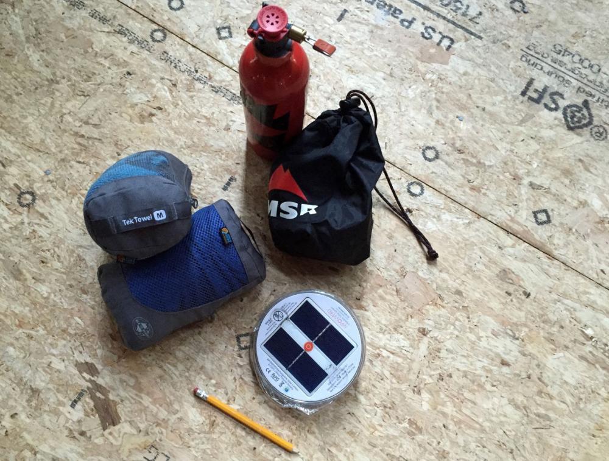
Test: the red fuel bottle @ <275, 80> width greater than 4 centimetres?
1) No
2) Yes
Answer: 2) Yes
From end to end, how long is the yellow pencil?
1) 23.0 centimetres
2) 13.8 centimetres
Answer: 2) 13.8 centimetres
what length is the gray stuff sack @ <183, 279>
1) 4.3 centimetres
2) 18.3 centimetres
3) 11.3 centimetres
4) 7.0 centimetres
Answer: 2) 18.3 centimetres
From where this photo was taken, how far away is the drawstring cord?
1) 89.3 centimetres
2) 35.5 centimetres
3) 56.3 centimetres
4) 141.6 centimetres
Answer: 1) 89.3 centimetres
